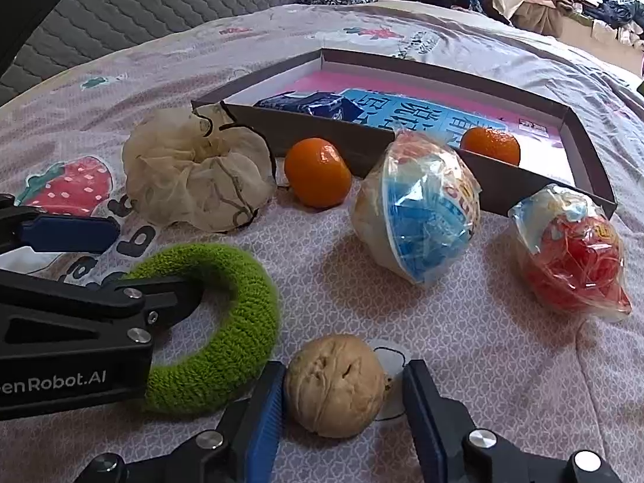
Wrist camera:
Grasp planning: width of the orange seen at [316, 170]?
a) 1.2 in
b) 0.7 in
Answer: a
Give your best guess for how wide the walnut seen at [336, 379] is.
Answer: 1.2 in.
Say the depth of the orange seen at [316, 170].
a) 6.9 in
b) 14.4 in
c) 1.6 in
d) 3.3 in
Answer: a
Roughly how far is the walnut seen at [336, 379] from the orange seen at [316, 170] in the actual scene?
a) 2.5 in
b) 1.4 in
c) 4.4 in
d) 7.7 in
Answer: c
